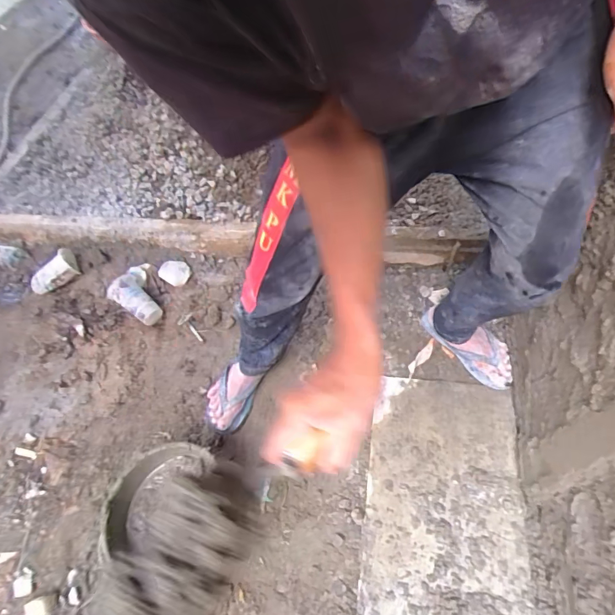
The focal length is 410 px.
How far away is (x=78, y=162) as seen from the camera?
1521 millimetres

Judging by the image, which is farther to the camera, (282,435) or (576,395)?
(576,395)

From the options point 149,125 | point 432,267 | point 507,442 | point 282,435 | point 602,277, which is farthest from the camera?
point 149,125

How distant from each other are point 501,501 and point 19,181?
1.875 metres

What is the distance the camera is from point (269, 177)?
58.9 centimetres

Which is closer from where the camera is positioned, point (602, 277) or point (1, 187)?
point (602, 277)

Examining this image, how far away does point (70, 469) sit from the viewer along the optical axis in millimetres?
1004

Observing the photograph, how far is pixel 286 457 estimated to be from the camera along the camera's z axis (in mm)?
355

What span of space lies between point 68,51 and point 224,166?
1.681 meters

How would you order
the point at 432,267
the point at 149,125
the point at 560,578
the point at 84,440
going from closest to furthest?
1. the point at 560,578
2. the point at 84,440
3. the point at 432,267
4. the point at 149,125

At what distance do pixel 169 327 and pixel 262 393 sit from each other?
1.214ft

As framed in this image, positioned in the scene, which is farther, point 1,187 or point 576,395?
point 1,187

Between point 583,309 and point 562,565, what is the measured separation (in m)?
0.463

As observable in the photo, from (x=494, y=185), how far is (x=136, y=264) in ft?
3.585

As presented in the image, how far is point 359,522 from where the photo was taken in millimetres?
908

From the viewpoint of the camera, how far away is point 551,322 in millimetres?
814

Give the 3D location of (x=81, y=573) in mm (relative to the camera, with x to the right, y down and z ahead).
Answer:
(-482, 570, 873)

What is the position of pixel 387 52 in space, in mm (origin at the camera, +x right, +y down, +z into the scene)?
(47, -150, 240)

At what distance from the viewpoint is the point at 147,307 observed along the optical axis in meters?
1.231

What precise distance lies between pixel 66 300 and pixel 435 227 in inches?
45.51

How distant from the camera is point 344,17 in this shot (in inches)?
8.44

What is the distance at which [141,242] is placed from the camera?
4.384 feet

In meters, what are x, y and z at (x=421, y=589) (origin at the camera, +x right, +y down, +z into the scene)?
(0.229, 0.565, 0.818)
